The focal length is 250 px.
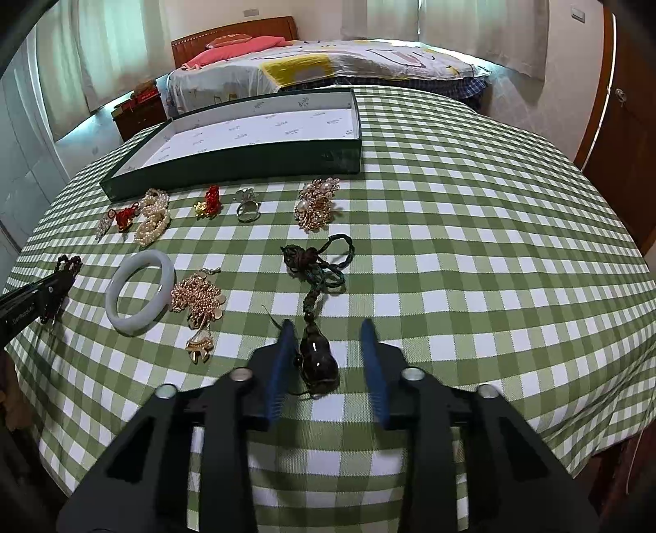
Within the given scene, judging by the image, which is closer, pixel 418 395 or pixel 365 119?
pixel 418 395

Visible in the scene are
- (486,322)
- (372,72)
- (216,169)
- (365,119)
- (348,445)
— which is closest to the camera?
(348,445)

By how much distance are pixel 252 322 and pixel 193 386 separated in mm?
51

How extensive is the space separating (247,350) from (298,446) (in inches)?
2.27

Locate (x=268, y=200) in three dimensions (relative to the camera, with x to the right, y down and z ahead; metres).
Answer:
(-0.051, -0.054, 0.205)

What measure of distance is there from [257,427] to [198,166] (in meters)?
0.234

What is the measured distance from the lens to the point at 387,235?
173mm

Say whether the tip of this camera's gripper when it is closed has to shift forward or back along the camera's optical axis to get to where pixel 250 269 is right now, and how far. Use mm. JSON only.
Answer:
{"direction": "forward", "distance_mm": 31}

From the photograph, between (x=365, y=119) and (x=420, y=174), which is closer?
(x=420, y=174)

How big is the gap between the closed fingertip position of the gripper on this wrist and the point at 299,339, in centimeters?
1.7

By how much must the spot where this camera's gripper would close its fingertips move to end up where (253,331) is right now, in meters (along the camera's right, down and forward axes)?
(-0.043, 0.001, 0.004)

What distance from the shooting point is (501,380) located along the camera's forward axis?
104mm

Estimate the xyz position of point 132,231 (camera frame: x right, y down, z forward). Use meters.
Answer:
(-0.198, -0.033, 0.198)

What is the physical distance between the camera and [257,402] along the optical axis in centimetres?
6.7

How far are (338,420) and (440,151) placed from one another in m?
0.284

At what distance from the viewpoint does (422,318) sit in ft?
0.434

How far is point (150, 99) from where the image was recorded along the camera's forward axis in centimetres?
136.0

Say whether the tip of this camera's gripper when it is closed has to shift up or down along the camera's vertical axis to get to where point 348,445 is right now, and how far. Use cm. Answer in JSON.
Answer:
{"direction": "down", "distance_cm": 4.5}

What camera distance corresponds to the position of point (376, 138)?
271 mm

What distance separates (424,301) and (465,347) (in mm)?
37

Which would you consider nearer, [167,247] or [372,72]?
[167,247]

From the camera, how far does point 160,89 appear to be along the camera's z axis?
1504 millimetres

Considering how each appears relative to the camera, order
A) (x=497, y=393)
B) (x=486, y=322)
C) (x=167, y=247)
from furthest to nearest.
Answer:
(x=167, y=247) > (x=486, y=322) > (x=497, y=393)

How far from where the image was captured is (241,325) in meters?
0.136

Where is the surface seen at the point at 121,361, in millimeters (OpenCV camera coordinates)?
(-139, 65, 118)

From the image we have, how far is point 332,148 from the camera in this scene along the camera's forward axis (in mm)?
200

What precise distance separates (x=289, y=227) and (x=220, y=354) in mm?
101
